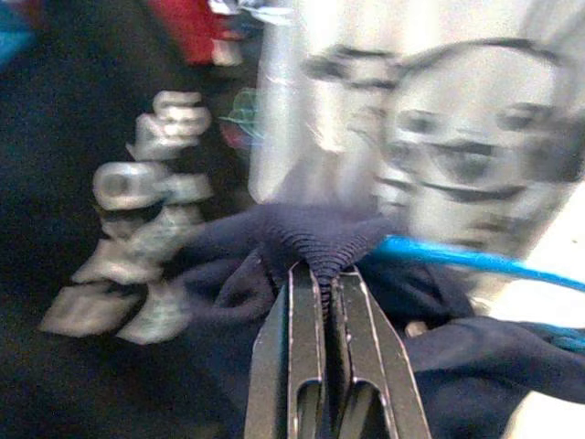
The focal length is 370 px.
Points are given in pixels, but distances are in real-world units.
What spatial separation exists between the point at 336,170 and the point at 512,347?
1.476 ft

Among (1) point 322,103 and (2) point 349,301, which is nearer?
(2) point 349,301

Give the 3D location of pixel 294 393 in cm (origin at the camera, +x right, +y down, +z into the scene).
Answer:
(0.1, 2.8, 5.9)

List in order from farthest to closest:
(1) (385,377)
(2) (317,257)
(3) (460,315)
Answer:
(3) (460,315) → (2) (317,257) → (1) (385,377)

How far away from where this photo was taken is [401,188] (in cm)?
52.3

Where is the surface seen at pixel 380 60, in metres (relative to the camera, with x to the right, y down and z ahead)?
(0.098, -0.171, 0.407)

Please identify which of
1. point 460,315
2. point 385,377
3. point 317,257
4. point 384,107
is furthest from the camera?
point 384,107

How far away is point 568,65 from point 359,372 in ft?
1.326

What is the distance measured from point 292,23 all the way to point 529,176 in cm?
32.3

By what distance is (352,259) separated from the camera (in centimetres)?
8.8

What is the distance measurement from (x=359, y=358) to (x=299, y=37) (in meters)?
0.434

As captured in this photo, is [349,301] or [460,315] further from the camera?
[460,315]

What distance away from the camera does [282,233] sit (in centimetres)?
9.8

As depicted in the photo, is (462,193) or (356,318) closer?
(356,318)

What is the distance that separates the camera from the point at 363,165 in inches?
20.89

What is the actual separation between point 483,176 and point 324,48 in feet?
0.803

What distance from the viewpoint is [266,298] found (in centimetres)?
10.8

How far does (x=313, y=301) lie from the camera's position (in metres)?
0.077

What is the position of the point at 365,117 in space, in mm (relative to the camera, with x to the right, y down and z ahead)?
(94, -127, 473)

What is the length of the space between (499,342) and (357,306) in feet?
0.223

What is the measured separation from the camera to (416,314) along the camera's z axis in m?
0.124

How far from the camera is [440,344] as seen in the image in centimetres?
11.5

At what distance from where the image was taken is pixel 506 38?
34.4cm
